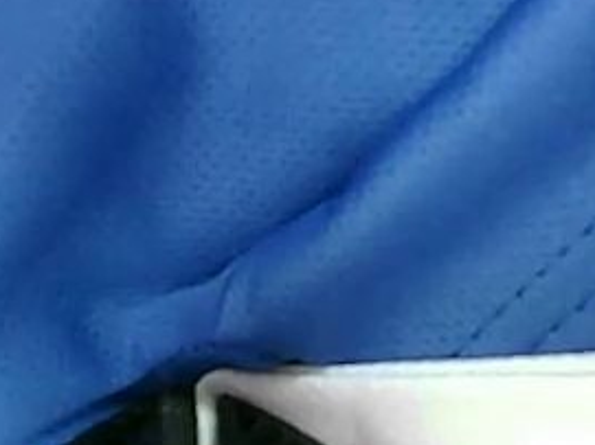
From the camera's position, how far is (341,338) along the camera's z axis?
0.116m

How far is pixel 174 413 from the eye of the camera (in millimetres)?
116

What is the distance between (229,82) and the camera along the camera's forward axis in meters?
0.100

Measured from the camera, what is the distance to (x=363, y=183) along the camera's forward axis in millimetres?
105

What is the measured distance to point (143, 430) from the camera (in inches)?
4.52

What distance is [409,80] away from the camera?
0.100 m

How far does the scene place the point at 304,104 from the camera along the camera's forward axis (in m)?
0.101

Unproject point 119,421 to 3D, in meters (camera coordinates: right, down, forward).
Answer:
(-0.021, 0.023, 0.116)

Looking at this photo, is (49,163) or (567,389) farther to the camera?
(567,389)

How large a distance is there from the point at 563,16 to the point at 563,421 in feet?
0.166

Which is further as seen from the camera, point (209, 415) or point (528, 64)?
point (209, 415)

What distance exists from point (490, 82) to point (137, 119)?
35mm

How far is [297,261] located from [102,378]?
2.8 centimetres

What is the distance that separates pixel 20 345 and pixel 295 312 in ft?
0.102

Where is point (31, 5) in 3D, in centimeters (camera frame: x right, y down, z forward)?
(-2.4, -2.0, 9.1)

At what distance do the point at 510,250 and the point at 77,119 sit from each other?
4.9 cm

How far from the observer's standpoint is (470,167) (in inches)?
4.06

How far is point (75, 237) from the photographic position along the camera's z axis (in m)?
0.106

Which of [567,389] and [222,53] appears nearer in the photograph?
[222,53]

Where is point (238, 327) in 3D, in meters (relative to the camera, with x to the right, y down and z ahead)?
(-0.007, 0.012, 0.114)
